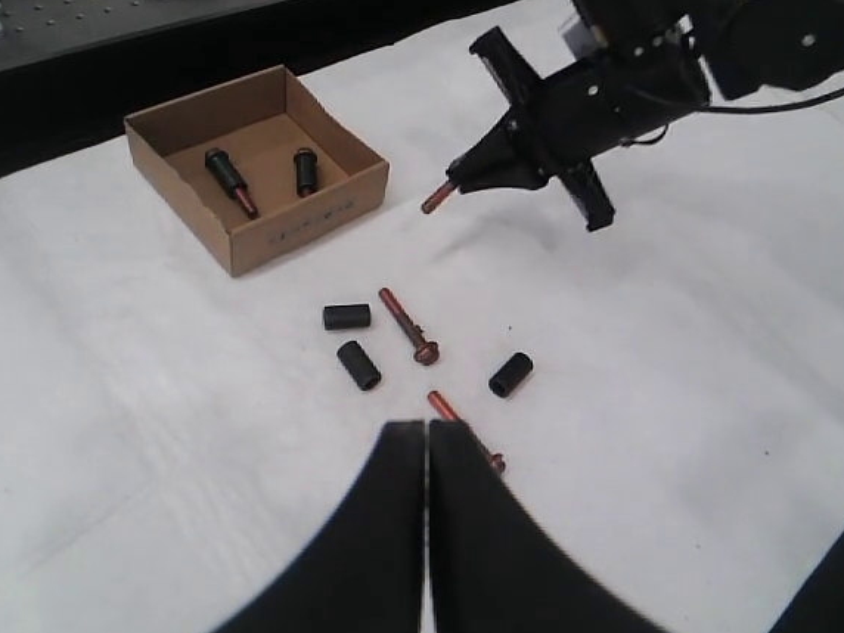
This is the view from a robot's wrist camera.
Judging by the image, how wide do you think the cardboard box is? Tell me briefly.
Around 15.2 cm across.

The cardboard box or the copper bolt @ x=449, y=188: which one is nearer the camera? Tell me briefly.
The copper bolt, I think.

